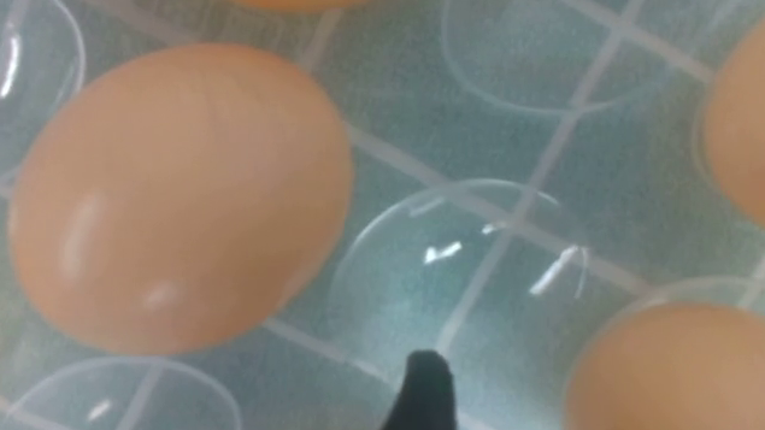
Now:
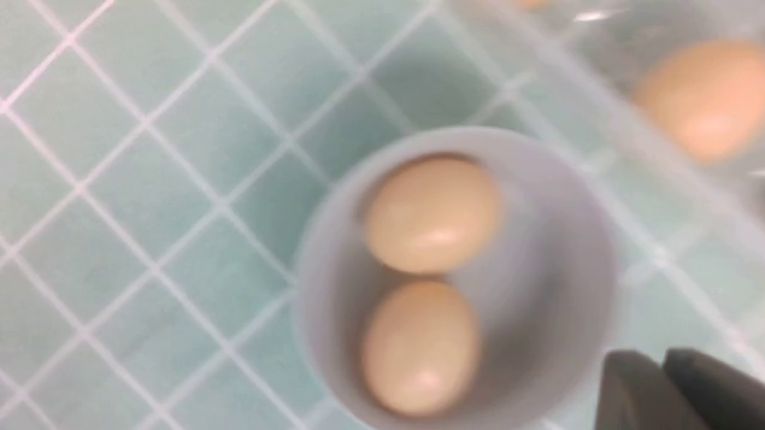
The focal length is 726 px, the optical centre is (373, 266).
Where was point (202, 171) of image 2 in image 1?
out of view
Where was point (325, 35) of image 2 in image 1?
out of view
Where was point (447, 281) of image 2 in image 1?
out of view
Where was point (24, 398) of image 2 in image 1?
out of view
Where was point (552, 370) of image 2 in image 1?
out of view
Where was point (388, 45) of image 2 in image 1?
out of view
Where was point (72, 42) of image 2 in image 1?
out of view
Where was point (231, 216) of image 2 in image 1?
out of view
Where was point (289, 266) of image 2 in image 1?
out of view
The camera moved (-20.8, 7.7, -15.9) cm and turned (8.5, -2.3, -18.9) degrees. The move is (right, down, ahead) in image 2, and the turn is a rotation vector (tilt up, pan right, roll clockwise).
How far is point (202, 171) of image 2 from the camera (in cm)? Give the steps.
In image 1: out of view, so can't triangulate
Depth ≈ 32.0 cm
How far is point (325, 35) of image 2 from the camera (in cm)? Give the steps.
In image 1: out of view, so can't triangulate
Depth ≈ 31.2 cm
